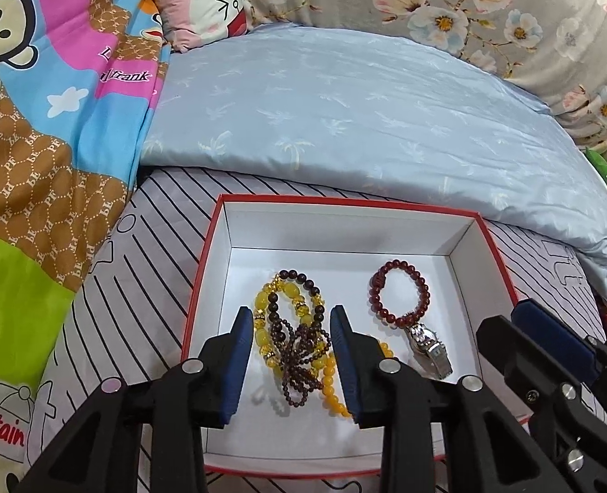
When pixel (223, 207) and pixel (442, 30) are compared by distance to the camera, the closer is pixel (223, 207).
The photo places pixel (466, 63) at a depth of 0.748 metres.
Out of pixel (232, 202) and pixel (516, 317), the one further from the camera is pixel (232, 202).
When pixel (474, 227) and pixel (164, 49) are compared by distance to the camera, the closer is pixel (474, 227).
